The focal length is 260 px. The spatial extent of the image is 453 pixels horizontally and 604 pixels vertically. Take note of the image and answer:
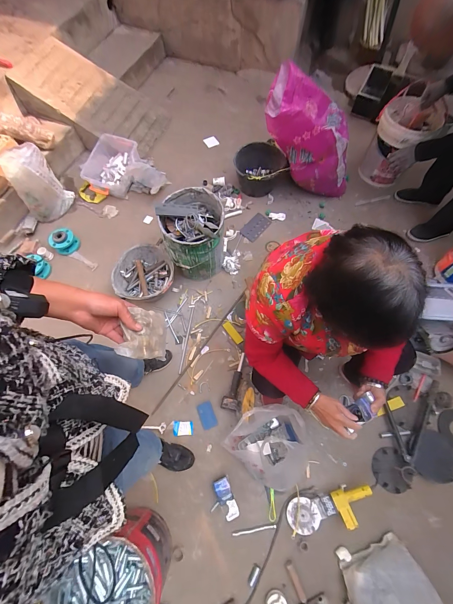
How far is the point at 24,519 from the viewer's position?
167 millimetres

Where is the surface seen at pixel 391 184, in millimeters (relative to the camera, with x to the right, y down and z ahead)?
(962, -682, 1540)

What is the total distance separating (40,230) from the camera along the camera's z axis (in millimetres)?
1658

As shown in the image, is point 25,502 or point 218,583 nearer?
point 25,502

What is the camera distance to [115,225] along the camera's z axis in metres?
1.668

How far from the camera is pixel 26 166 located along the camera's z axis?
4.523 feet

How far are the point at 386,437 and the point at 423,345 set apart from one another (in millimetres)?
471

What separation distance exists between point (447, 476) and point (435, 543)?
9.78 inches

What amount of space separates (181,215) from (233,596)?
4.869 ft

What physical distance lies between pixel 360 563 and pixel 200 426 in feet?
2.481

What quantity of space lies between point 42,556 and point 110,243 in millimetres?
1593

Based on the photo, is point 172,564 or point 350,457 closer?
point 172,564

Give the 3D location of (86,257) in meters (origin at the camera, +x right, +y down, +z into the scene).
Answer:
(-0.826, -0.263, 1.565)

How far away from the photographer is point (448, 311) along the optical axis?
3.806ft

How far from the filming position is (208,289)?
140.4cm

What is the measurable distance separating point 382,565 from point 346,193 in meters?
1.763

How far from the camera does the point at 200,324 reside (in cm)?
130.4

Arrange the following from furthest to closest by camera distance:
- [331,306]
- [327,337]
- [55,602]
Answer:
[55,602] > [327,337] > [331,306]

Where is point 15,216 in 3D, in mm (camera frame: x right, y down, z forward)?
(-1280, -516, 1603)

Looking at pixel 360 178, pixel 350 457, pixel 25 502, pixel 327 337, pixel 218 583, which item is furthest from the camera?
pixel 360 178

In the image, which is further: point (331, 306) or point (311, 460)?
point (311, 460)

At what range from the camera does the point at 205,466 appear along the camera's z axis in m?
1.086

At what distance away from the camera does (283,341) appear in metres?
0.761
